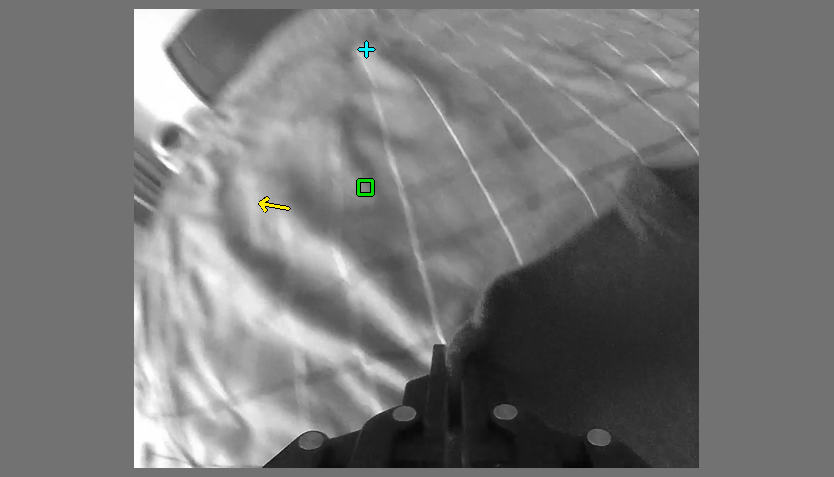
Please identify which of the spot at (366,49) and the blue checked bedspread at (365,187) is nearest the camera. the blue checked bedspread at (365,187)
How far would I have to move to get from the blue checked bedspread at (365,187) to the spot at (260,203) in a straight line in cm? 14.9 cm
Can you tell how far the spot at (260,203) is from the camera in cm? 30.0 cm
